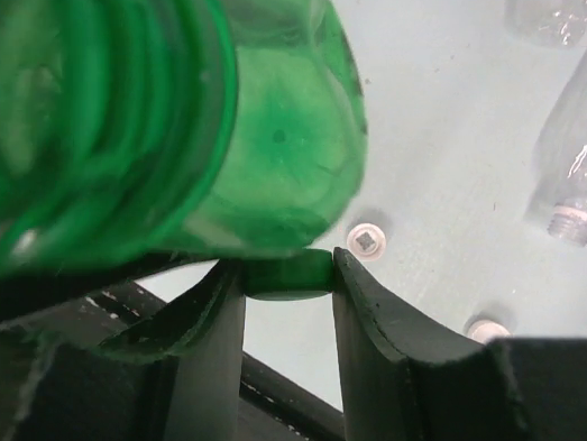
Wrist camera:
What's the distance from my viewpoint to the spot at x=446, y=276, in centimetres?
around 35.5cm

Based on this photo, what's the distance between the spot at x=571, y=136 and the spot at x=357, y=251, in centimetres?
around 19.3cm

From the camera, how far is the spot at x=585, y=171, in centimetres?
around 29.9cm

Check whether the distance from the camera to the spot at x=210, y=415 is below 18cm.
yep

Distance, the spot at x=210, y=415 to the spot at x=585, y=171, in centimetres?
around 31.2cm

